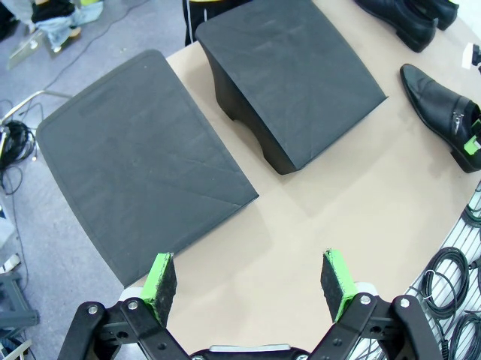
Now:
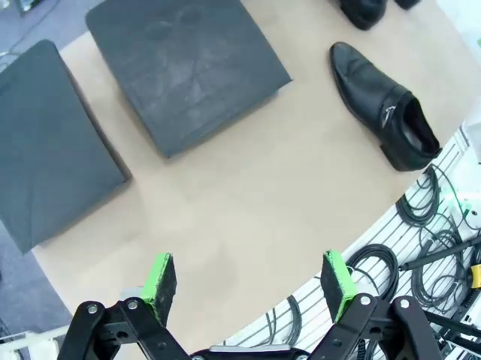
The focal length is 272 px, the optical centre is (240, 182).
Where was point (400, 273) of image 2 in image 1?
[469, 272]
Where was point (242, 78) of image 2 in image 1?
[349, 95]
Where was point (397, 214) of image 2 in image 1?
[460, 218]
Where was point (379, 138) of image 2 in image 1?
[450, 145]
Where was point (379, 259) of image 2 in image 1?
[451, 261]
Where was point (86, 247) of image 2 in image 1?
[198, 273]
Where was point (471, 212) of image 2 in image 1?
out of view
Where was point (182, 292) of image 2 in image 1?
[306, 308]
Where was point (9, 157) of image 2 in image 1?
[111, 172]
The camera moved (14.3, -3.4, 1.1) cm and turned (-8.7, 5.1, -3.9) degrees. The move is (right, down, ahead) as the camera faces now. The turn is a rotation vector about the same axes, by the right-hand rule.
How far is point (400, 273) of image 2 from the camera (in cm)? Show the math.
In image 1: (469, 272)
Lens distortion: too large to triangulate
Estimated depth ≈ 58.6 cm
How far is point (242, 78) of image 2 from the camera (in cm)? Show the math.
In image 1: (349, 95)
Lens distortion: too large to triangulate
Estimated depth ≈ 36.0 cm
